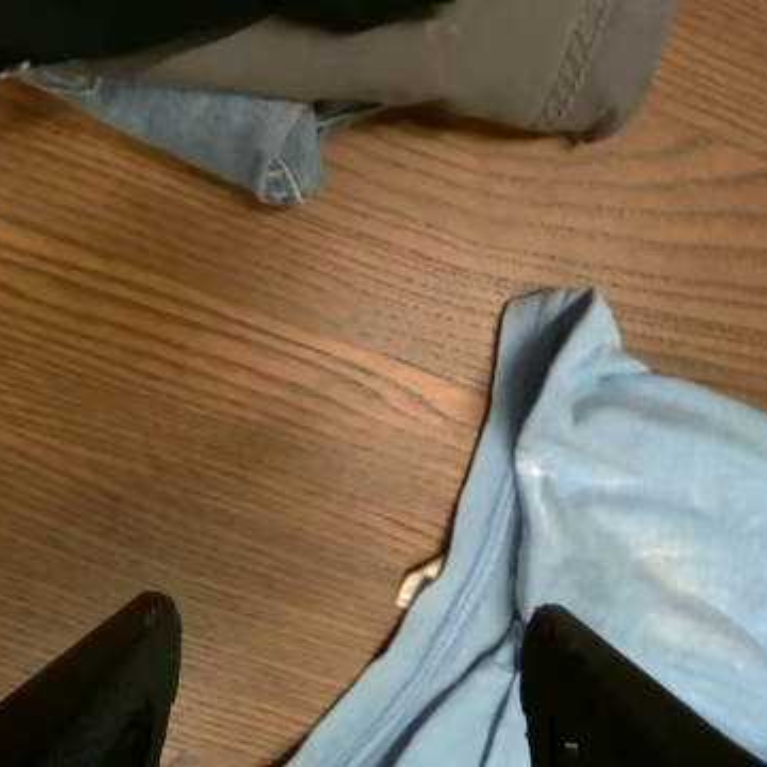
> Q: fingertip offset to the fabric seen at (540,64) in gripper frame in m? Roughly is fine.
right by 0.06 m / up by 0.07 m / forward by 0.16 m
